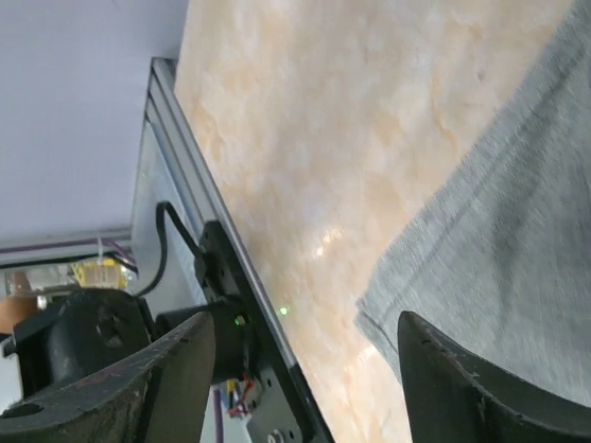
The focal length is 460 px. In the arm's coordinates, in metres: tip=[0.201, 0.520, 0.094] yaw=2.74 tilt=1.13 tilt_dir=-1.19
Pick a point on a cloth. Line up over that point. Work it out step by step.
Cloth: at (578, 259)
Going straight down, the gripper lands at: (456, 290)
Error right in the picture ≈ 0.048 m
Error up in the picture ≈ 0.020 m
Picture right, in the arm's axes = (cos(yaw), sin(yaw)) = (cos(2.74), sin(2.74)) = (-0.920, 0.391)
Picture up, in the arm's axes = (-sin(yaw), cos(yaw)) = (-0.391, -0.920)
Move = error right * picture right + error up * picture up = 0.048 * (-0.920, 0.391) + 0.020 * (-0.391, -0.920) = (-0.052, 0.000) m
Target = tip + move = (0.201, 0.520) + (-0.052, 0.000) = (0.149, 0.520) m
Distance to move = sqrt((-0.052)^2 + 0.000^2) = 0.052 m
Lined up to begin with (within 0.02 m)? 0.052 >= 0.02, so no
